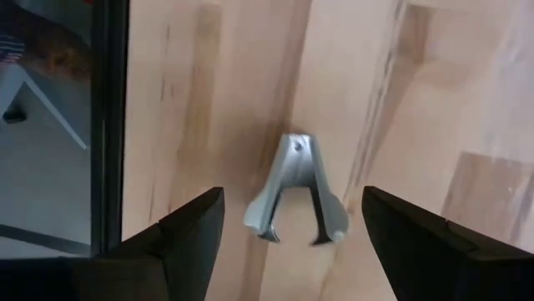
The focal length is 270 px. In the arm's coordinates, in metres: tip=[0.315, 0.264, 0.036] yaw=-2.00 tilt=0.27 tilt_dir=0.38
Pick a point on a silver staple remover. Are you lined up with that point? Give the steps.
Silver staple remover: pixel (296, 170)
Going straight down, the gripper lands at: (303, 177)
Gap right in the picture ≈ -0.003 m
Gap up in the picture ≈ 0.003 m
Picture right, in the arm's axes = (cos(yaw), sin(yaw)) = (cos(-2.00), sin(-2.00)) = (-0.416, -0.909)
Picture up, in the arm's axes = (-sin(yaw), cos(yaw)) = (0.909, -0.416)
Move = gap right × picture right + gap up × picture up = -0.003 × (-0.416, -0.909) + 0.003 × (0.909, -0.416) = (0.004, 0.001) m
Target = tip + move = (0.315, 0.264) + (0.004, 0.001) = (0.319, 0.265) m
Length of the move = √(0.004² + 0.001²) = 0.004 m
Lined up (within 0.02 m)? 0.004 < 0.02, so yes
